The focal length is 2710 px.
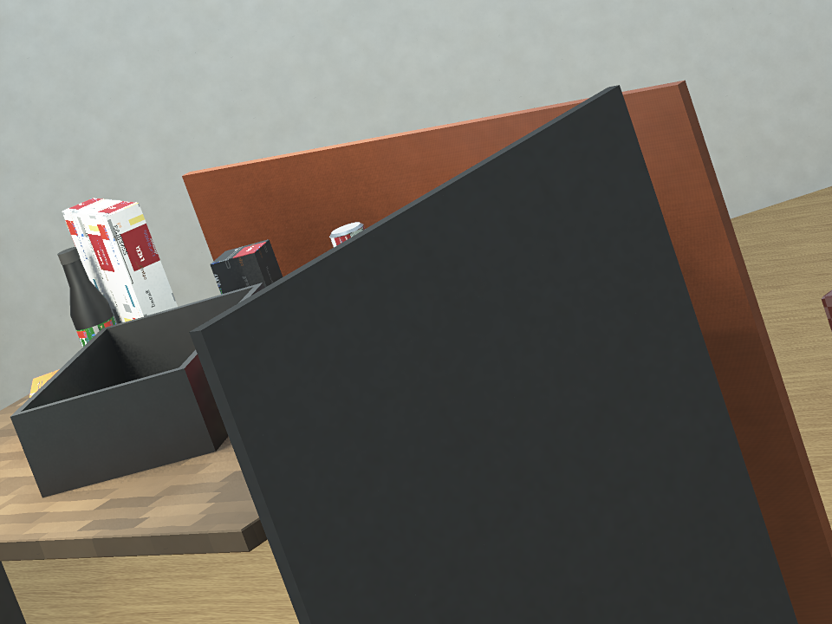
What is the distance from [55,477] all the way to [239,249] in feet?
2.111

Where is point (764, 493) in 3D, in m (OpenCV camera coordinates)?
(0.521, 0.271, 4.047)

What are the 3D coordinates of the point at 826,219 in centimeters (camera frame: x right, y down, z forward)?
(104.2, -23.4, 688.5)

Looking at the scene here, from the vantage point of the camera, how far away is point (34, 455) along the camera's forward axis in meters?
3.628

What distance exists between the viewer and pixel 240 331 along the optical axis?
3120mm

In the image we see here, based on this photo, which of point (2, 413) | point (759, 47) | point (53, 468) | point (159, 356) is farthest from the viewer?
point (759, 47)

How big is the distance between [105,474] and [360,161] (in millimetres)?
889

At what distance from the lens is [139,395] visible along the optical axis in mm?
3566

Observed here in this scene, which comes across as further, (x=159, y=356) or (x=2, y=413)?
(x=2, y=413)

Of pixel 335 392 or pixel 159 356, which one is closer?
pixel 335 392

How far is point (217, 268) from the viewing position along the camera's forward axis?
4.113 meters

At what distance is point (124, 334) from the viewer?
3.953 metres

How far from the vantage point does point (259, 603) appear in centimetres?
549.7

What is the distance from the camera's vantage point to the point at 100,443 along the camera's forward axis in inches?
141.76

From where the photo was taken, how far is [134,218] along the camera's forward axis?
3945 millimetres

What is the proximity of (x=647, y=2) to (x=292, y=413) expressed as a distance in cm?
411.1

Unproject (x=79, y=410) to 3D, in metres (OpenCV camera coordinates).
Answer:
(-0.446, 0.130, 3.593)

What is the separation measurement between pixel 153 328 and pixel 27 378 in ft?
11.713

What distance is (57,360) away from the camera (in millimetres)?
7423

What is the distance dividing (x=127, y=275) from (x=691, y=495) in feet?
2.912

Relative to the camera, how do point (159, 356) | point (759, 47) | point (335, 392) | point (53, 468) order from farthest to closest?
1. point (759, 47)
2. point (159, 356)
3. point (53, 468)
4. point (335, 392)

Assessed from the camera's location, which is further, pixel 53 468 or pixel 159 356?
pixel 159 356

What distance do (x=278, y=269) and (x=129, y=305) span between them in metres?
0.265
